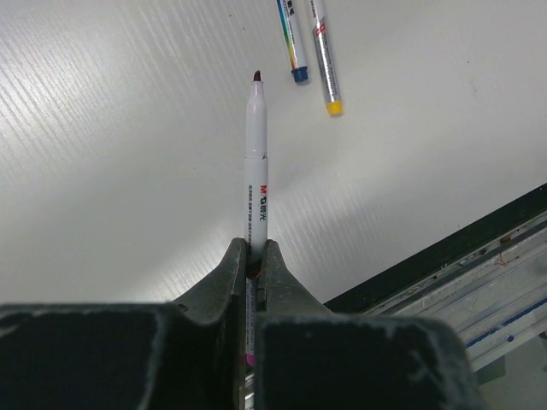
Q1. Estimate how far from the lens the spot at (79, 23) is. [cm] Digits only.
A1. 19

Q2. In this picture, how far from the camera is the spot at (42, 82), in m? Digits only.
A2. 0.19

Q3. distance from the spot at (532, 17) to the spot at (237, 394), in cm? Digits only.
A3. 31

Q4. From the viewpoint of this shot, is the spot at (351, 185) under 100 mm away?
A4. no

